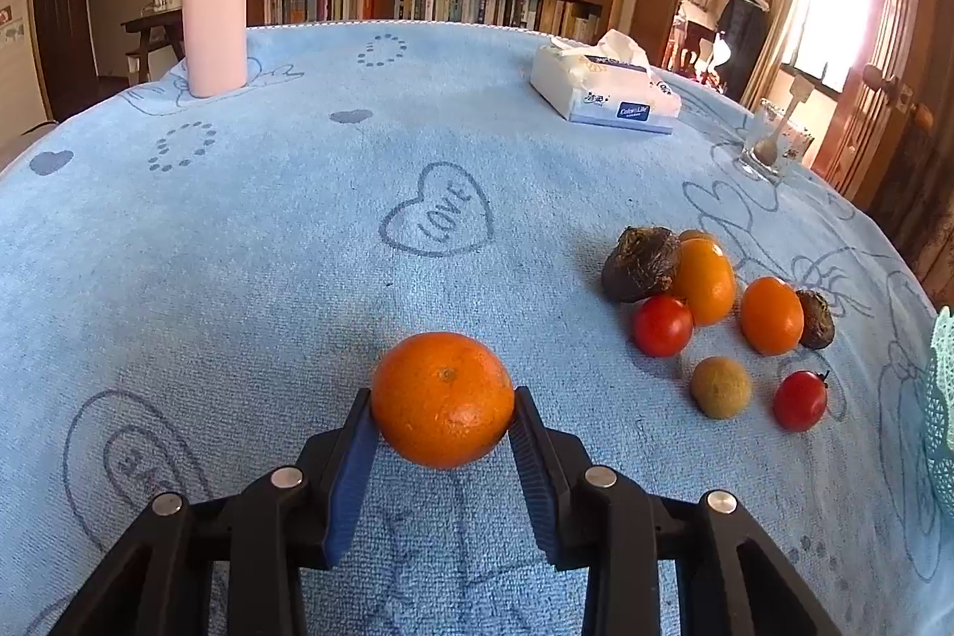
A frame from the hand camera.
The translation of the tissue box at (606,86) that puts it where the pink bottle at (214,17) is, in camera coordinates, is 34.3 centimeters to the left, 7.4 centimeters up and 2.8 centimeters back.
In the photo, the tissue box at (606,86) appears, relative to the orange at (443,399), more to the right.
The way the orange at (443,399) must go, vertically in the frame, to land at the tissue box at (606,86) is up.
